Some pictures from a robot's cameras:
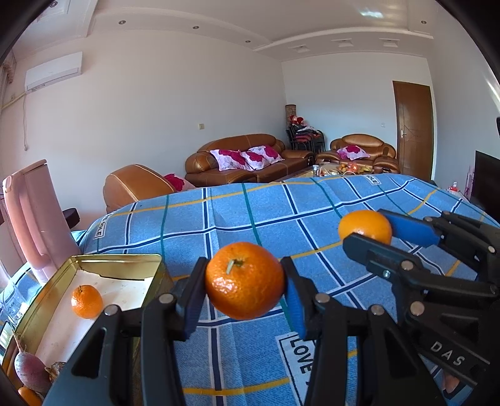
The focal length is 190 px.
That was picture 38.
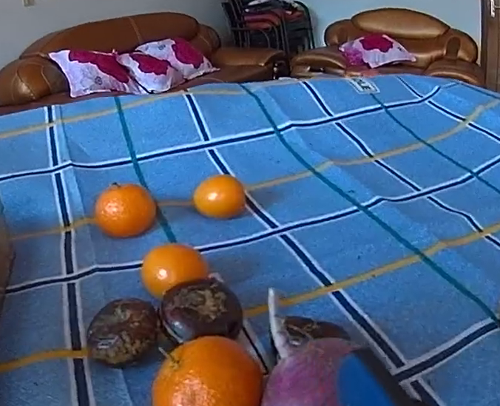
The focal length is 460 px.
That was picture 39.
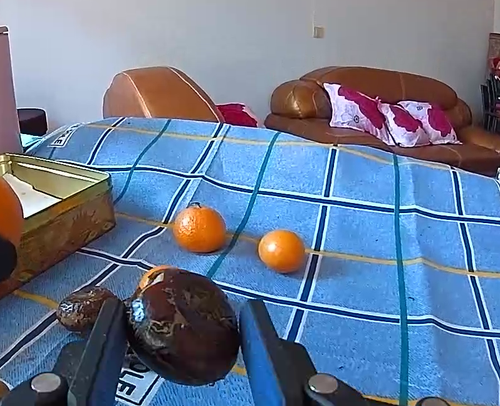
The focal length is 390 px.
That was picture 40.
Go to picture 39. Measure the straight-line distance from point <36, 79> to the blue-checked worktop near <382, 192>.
2.43 m.
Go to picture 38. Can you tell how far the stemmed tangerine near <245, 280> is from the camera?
0.09 m.
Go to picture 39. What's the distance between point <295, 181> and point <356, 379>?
0.32 m.
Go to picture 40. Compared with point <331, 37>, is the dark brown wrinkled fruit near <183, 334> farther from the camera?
No.
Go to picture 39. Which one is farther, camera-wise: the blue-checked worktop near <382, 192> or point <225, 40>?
Point <225, 40>.
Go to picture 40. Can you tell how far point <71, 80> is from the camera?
2.27 m.
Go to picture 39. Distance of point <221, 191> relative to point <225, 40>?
4.30 m.
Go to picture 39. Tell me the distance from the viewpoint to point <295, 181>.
0.42 m.
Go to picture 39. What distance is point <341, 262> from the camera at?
0.30 m.
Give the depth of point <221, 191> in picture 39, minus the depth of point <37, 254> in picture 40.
0.08 m.
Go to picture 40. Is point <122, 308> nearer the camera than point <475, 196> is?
Yes.
